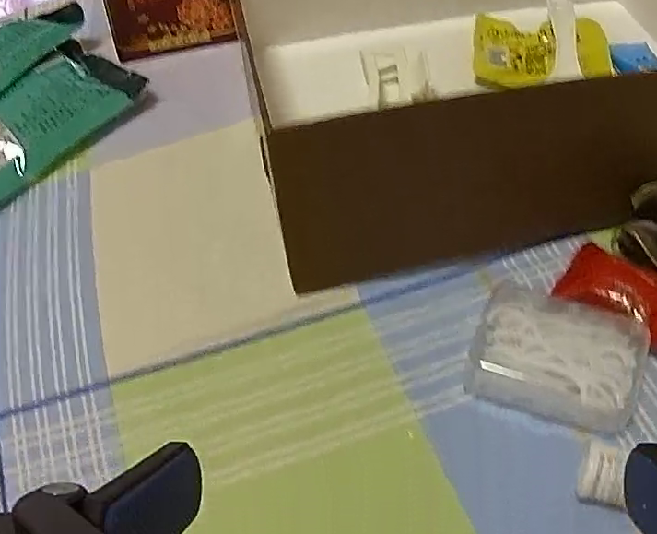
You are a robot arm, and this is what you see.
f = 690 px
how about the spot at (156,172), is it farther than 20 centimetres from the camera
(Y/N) Y
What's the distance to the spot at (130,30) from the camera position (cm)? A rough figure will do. 51 centimetres
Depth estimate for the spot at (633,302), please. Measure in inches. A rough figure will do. 13 inches
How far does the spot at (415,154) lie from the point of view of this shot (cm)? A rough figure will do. 31 centimetres
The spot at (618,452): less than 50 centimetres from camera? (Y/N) Y
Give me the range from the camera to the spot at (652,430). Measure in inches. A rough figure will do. 12 inches
